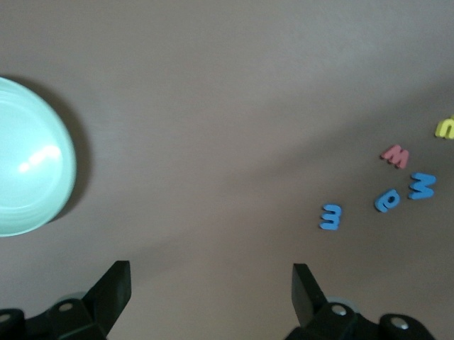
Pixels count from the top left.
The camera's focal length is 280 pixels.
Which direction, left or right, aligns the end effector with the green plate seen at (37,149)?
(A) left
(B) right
(A) left
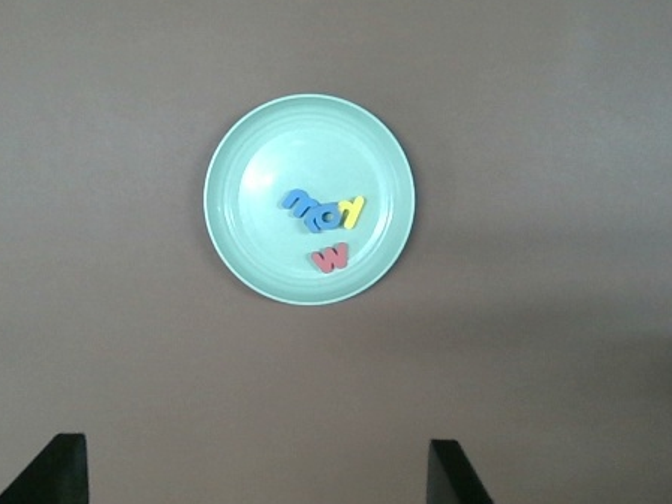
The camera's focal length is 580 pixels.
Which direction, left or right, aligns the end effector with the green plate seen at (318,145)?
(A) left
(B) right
(B) right
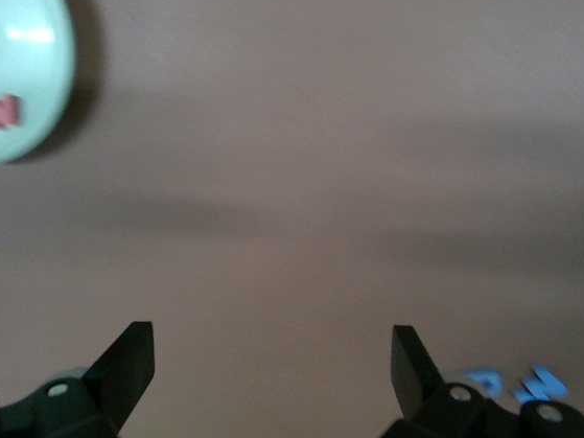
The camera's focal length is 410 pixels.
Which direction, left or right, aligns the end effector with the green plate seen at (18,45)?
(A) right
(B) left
(B) left
